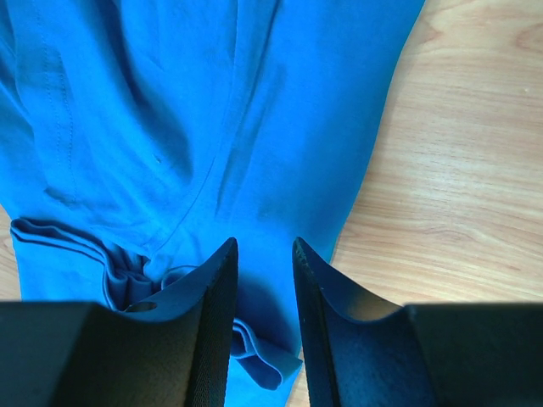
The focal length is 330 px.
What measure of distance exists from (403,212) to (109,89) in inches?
5.55

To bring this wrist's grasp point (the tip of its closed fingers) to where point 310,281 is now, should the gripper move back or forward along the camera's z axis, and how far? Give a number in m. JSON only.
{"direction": "back", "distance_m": 0.054}

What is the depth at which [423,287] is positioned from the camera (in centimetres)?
16.4

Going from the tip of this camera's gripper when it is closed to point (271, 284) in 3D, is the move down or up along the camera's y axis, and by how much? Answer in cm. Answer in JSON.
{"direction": "down", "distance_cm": 2.5}

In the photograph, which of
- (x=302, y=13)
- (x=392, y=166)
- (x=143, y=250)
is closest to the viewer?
(x=302, y=13)

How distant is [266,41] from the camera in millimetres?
134

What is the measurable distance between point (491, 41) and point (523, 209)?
0.070 meters

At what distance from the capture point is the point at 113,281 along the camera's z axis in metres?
0.190

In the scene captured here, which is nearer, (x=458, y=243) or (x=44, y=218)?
(x=458, y=243)

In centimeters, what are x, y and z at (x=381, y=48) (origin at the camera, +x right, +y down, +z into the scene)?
(4.3, -5.8, 12.2)

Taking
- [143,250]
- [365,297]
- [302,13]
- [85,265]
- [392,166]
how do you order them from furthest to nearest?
[85,265]
[143,250]
[392,166]
[302,13]
[365,297]

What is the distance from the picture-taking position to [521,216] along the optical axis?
13.8cm

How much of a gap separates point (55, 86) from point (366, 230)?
0.553 feet

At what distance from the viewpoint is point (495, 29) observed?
0.116m

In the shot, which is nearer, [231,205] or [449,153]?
[449,153]

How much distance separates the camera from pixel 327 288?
0.088 m

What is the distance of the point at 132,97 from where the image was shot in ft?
0.466

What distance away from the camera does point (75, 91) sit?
0.477 feet

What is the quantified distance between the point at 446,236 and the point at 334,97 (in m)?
0.083

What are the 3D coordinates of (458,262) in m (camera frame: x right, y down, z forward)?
(0.090, 0.029, 0.154)

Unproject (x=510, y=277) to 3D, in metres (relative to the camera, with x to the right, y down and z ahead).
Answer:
(0.112, 0.035, 0.150)

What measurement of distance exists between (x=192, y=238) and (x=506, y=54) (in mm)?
158

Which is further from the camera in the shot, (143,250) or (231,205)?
(143,250)

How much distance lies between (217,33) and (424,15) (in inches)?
3.10

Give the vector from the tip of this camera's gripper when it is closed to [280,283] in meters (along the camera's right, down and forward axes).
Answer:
(0.008, 0.024, 0.029)

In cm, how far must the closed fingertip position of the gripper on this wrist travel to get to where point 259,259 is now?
2.8

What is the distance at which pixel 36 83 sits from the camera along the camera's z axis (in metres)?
0.161
